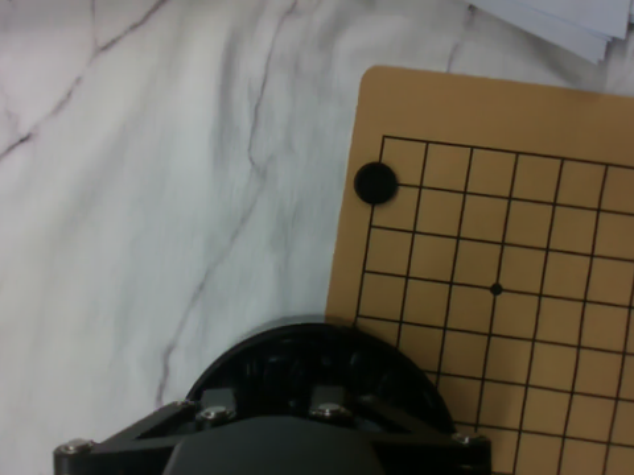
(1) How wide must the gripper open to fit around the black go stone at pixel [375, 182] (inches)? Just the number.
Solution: 0.8
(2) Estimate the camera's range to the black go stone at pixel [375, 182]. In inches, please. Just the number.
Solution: 11.8
